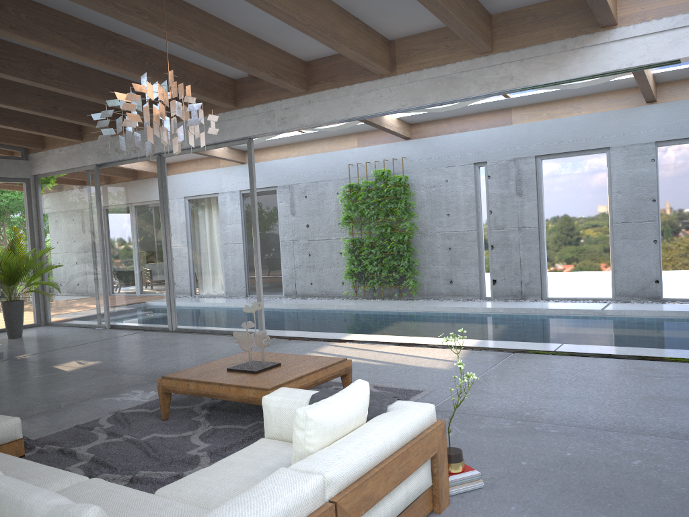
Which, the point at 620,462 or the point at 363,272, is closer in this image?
the point at 620,462

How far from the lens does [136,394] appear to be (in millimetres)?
5445

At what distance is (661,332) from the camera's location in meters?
7.27

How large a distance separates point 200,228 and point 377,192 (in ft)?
13.2

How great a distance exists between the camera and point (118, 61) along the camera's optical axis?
6.47 m

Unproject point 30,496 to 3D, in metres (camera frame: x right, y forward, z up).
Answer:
(-0.91, 1.73, -0.69)

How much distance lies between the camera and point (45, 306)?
10.9 m

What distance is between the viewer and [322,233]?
12.6m

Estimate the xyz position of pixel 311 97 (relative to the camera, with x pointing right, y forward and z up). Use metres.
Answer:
(-0.41, 7.40, 2.00)

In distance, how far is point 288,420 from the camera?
3.12 m

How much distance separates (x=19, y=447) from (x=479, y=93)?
520 centimetres

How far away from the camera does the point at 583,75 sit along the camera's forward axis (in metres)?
5.73

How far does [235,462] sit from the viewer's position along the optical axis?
9.21ft

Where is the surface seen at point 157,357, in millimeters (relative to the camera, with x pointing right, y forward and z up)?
(-2253, 7173, -1193)

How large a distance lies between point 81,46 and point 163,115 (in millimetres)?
3116

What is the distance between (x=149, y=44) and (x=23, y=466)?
17.1 feet

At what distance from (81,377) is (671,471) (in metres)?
5.52

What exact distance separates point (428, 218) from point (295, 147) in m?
3.54

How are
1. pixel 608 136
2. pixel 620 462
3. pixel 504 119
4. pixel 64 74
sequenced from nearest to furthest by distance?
1. pixel 620 462
2. pixel 64 74
3. pixel 608 136
4. pixel 504 119

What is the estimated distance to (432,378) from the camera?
5408 mm

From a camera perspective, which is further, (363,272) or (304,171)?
(304,171)

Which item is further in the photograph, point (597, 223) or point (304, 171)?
point (304, 171)

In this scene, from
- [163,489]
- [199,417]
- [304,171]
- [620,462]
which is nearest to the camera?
[163,489]
